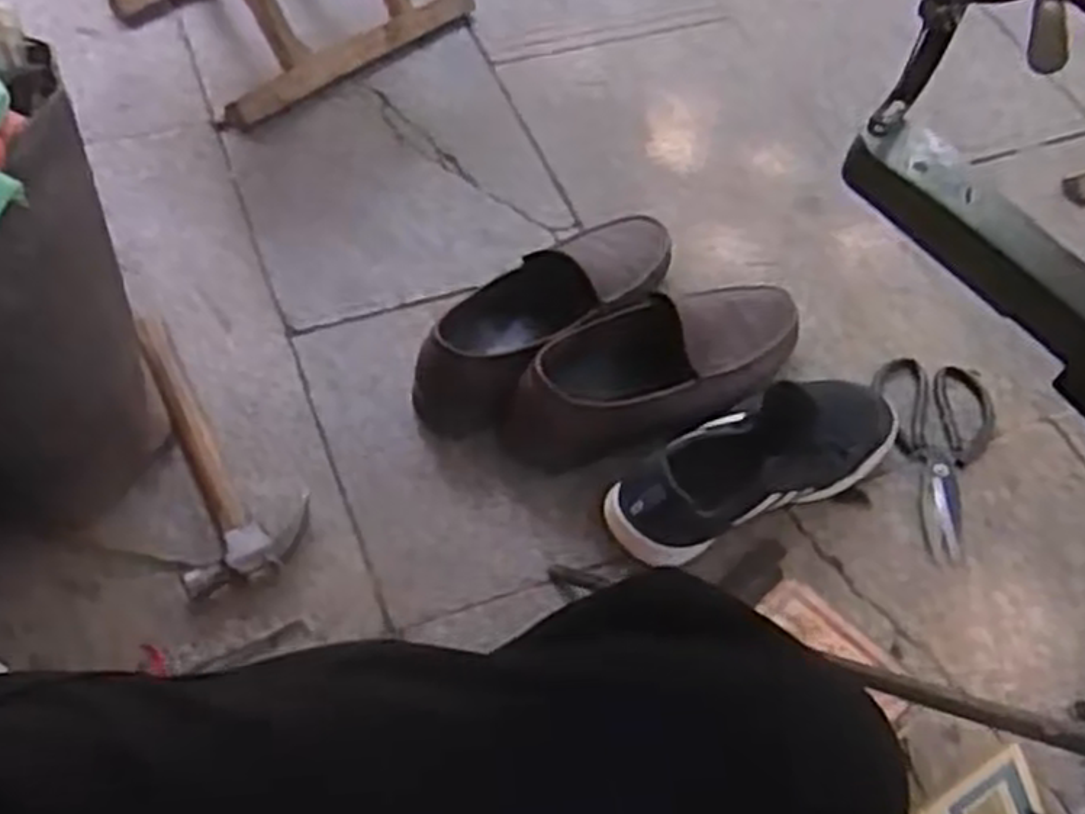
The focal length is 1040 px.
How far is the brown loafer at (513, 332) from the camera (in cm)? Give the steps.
Edges: (416, 417), (653, 218)
True size ≈ 26.3 cm
Apparent size = √((653 - 416)² + (417 - 218)²) = 309 px
Distance = focal length · true size / apparent size = 1040 · 26.3 / 309 = 88.5 cm
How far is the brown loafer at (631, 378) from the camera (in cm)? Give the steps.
Edges: (501, 433), (799, 313)
True size ≈ 26.4 cm
Apparent size = √((799 - 501)² + (433 - 313)²) = 321 px
Distance = focal length · true size / apparent size = 1040 · 26.4 / 321 = 85.5 cm
